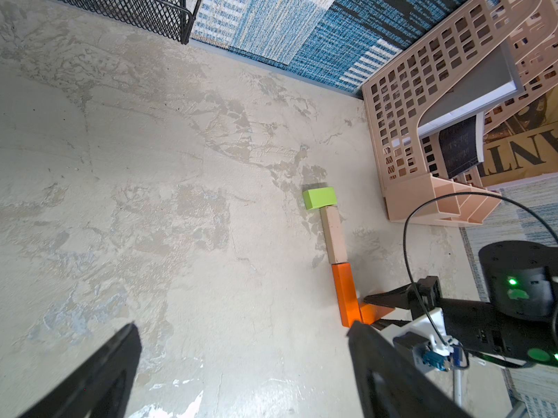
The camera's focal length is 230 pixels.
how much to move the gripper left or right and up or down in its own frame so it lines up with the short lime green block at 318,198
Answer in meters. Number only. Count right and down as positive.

[0.106, 0.079]

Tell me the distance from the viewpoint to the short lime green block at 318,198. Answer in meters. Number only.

0.388

